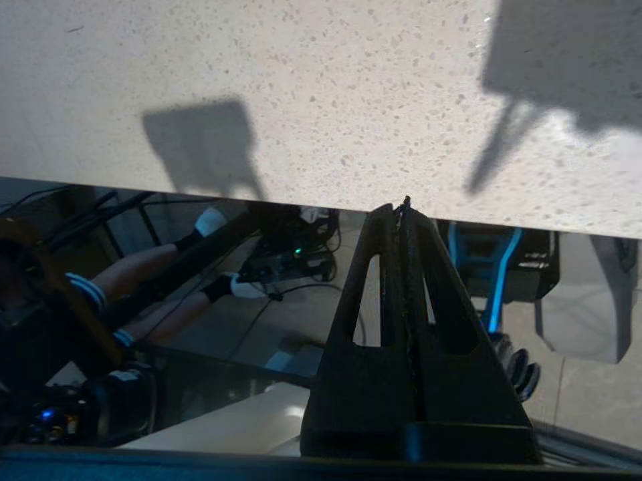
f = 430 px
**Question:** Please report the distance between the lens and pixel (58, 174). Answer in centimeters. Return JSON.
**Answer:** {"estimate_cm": 49.1}

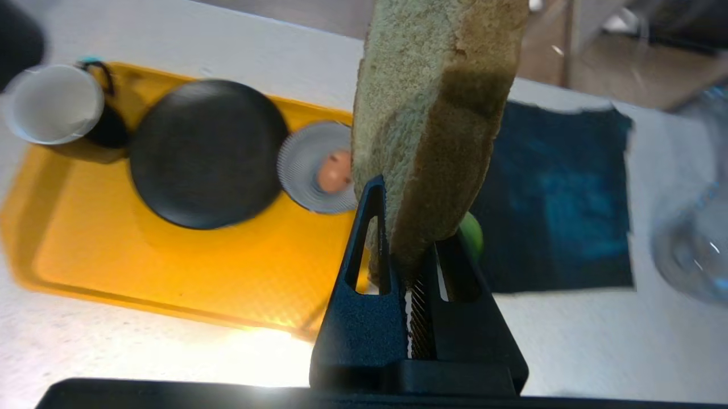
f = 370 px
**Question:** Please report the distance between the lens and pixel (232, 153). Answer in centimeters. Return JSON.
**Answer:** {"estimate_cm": 44.5}

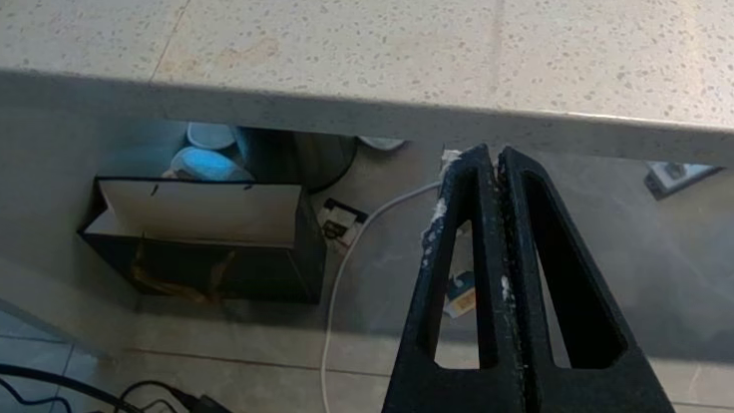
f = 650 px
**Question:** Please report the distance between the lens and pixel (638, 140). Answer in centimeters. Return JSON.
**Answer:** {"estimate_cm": 34.2}

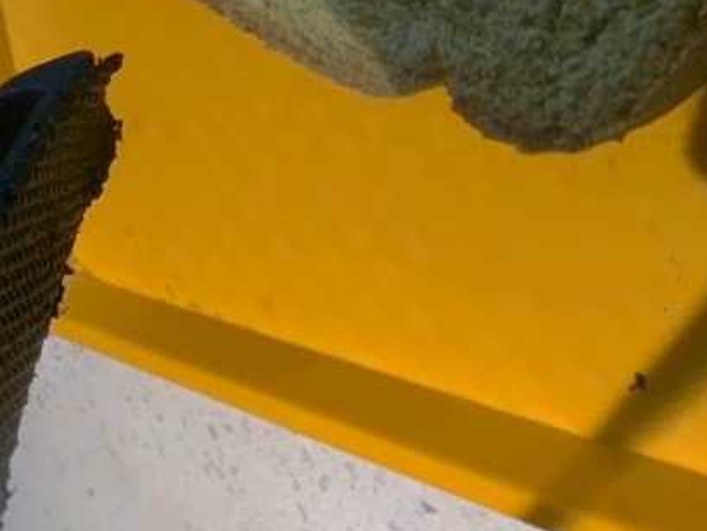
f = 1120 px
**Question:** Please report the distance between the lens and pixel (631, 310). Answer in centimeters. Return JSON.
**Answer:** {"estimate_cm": 17.5}

